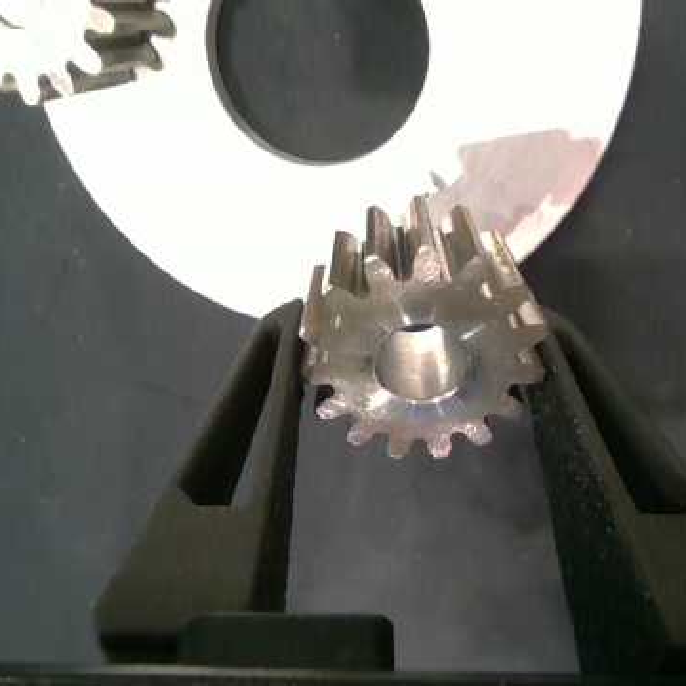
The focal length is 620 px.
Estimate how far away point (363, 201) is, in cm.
15.3
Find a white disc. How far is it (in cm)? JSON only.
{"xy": [231, 212], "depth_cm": 15.8}
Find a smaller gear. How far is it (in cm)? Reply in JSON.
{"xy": [58, 48], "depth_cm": 11.0}
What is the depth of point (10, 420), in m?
0.207
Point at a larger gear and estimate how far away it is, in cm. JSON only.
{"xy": [422, 321], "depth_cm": 9.8}
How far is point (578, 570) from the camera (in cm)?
8.9
